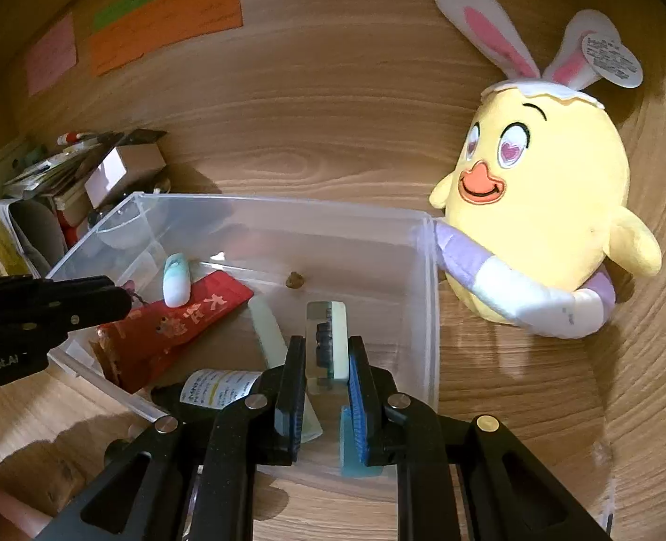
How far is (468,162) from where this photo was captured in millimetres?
174

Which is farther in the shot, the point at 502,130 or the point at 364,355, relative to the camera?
the point at 502,130

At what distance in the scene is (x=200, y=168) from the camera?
0.29 m

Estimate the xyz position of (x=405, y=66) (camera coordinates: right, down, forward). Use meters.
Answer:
(0.065, -0.177, 0.202)

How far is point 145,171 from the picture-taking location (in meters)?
0.25

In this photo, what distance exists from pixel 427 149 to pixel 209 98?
221 millimetres

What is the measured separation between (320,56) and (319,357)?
243mm

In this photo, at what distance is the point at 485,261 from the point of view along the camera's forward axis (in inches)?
5.44

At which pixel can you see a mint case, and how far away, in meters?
(176,280), 0.212 meters

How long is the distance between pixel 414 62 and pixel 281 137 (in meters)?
0.15

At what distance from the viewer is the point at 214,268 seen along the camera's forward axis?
25.2 cm

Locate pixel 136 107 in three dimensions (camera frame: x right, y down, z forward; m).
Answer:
(-0.223, -0.190, 0.237)

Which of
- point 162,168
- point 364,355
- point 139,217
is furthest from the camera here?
point 162,168

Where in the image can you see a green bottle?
[215, 393]

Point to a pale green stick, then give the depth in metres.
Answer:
(269, 334), 0.184 metres

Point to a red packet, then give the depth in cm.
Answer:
(177, 329), 18.5 cm

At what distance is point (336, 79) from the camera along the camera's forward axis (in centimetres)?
21.9

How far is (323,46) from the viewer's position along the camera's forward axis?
0.20m

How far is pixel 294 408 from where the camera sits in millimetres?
73

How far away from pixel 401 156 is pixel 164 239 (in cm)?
24.5

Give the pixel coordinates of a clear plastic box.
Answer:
(281,202)

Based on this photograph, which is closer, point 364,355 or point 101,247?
point 364,355
